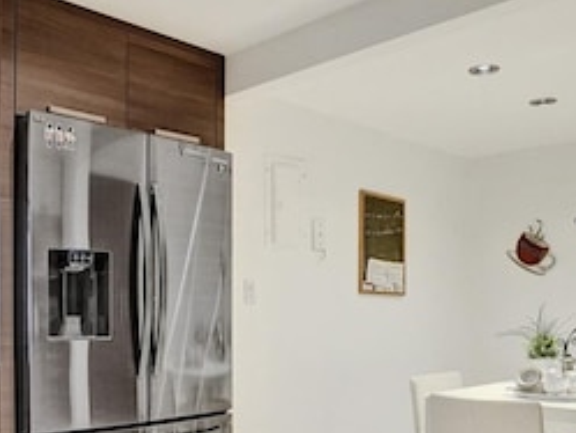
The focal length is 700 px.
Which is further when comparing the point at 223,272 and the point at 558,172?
the point at 558,172

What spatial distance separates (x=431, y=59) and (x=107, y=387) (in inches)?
83.1

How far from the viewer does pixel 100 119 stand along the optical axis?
305 centimetres

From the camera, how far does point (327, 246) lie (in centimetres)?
420

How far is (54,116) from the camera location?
2.75 m

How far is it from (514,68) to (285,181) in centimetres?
130

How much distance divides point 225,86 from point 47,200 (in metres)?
1.22

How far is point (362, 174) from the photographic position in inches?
179

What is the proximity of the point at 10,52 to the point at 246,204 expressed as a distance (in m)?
1.38

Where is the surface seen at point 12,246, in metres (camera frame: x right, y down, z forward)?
(-1.07, 0.12, 2.71)

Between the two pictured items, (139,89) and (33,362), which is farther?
(139,89)

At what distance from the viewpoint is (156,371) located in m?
2.93

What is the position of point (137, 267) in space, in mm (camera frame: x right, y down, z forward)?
(-630, 222, 2928)

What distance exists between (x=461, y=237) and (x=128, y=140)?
10.5ft

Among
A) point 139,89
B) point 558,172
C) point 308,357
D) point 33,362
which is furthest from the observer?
point 558,172

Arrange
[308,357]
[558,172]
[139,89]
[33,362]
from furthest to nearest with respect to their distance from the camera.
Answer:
1. [558,172]
2. [308,357]
3. [139,89]
4. [33,362]

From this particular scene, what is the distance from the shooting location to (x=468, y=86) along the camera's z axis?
3847mm

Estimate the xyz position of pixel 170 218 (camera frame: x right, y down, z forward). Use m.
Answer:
(-0.52, 0.02, 3.08)

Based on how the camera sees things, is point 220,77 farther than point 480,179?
No

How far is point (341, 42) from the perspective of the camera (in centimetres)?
305

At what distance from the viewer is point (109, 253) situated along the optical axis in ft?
9.37

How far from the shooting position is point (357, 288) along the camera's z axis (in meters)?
4.39

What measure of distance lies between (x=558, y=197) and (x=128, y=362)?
3.47 metres
